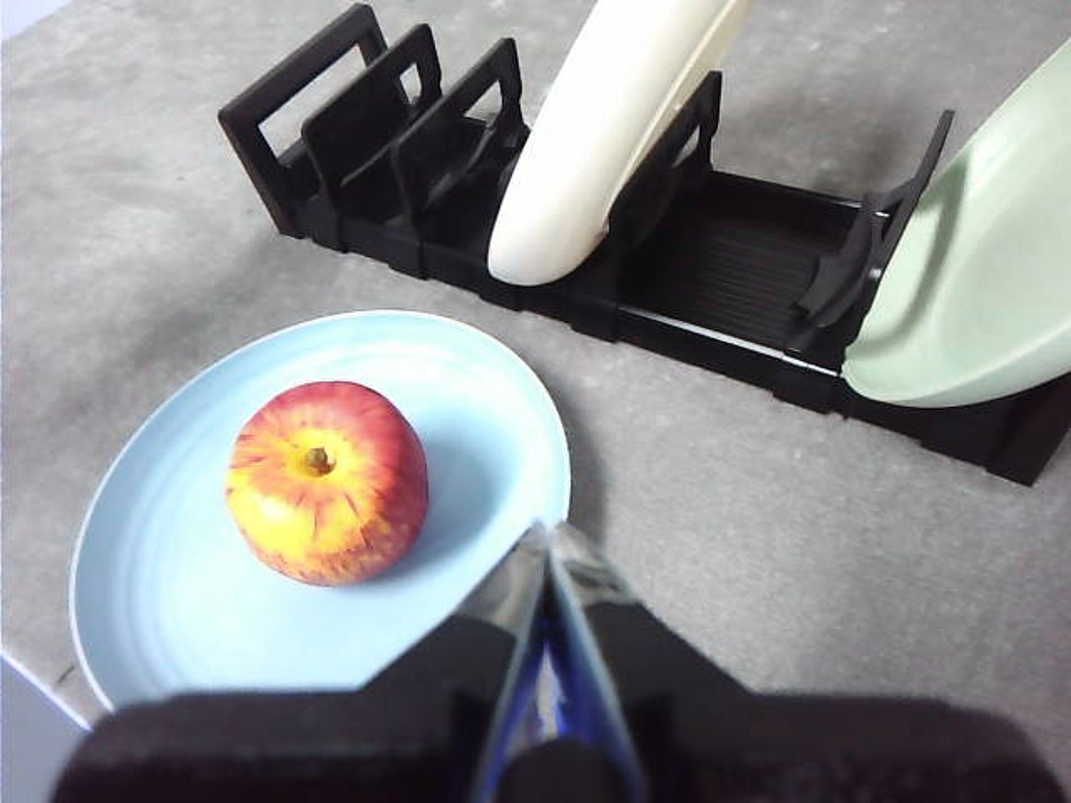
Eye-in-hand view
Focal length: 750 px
The apple would linger in the frame longest under a pan in which direction, left or right?
Left.
From which side should air be blown at the apple to move it away from the photo's middle, left or right?
Right.
